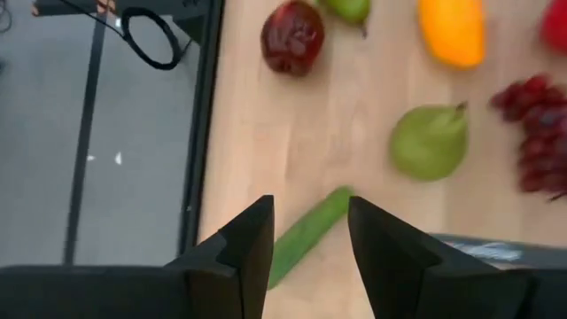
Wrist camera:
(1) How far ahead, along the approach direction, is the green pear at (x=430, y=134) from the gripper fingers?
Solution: Approximately 15.9 cm
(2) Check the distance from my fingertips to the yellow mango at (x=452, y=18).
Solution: Approximately 29.9 cm
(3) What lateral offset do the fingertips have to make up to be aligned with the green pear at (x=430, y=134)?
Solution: Right 12.2 cm
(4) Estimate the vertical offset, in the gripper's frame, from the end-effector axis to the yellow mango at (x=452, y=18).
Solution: Up 9.5 cm
